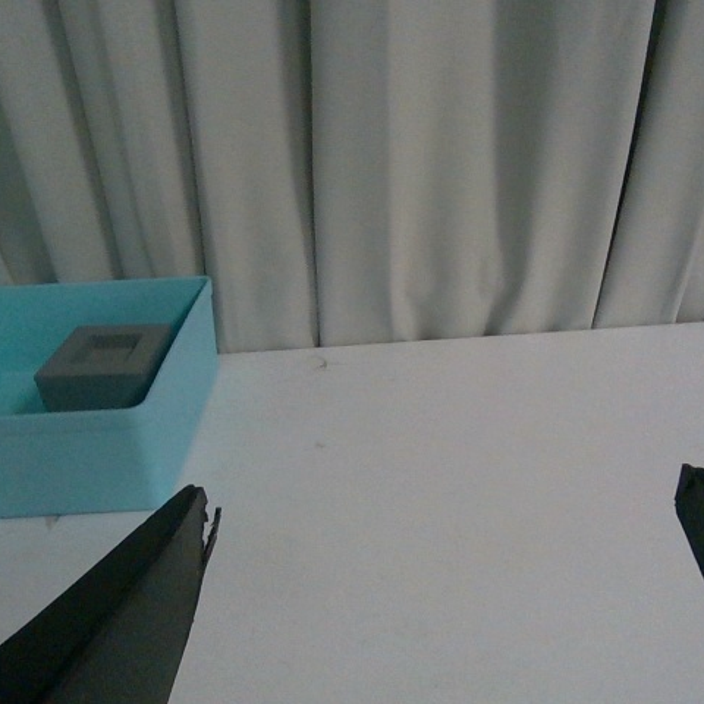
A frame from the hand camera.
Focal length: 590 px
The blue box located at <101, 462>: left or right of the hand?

left

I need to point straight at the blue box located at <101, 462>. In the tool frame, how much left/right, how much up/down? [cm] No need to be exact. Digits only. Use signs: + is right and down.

[-21, 21]

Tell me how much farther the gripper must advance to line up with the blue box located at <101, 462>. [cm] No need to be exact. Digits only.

26

